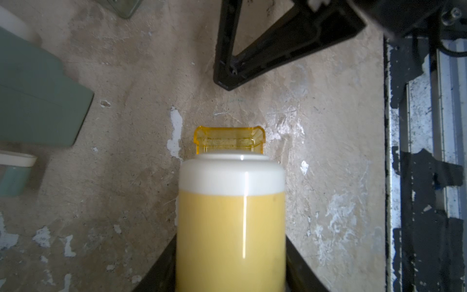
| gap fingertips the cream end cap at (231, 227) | 0.040 m. |
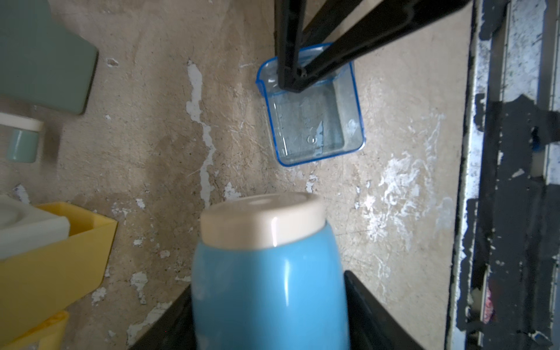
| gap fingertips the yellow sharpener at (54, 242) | 0.122 m. |
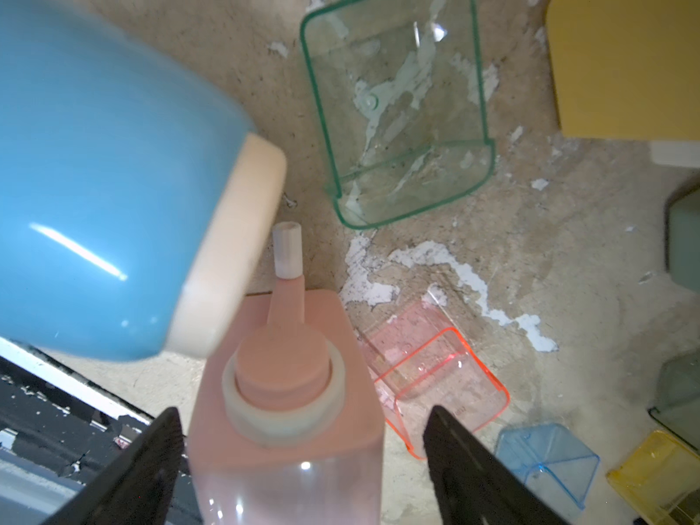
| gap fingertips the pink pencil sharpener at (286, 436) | 0.028 m. |
